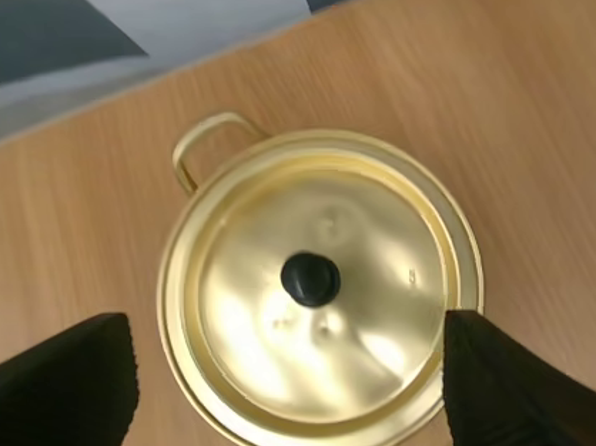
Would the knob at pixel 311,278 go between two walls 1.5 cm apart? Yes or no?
No
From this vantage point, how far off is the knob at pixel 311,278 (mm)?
268
